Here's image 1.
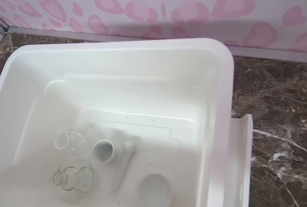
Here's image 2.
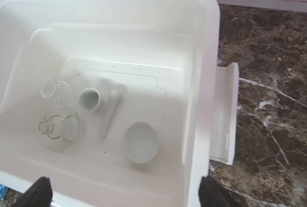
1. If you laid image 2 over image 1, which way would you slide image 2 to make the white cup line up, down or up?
down
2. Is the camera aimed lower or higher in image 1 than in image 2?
higher
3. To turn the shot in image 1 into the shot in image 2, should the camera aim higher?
no
